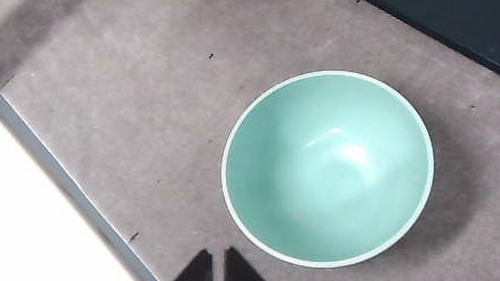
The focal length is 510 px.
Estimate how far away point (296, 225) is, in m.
0.334
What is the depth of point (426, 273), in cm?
30.4
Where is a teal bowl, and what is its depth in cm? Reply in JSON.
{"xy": [327, 161], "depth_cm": 35.1}
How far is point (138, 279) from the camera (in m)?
0.369
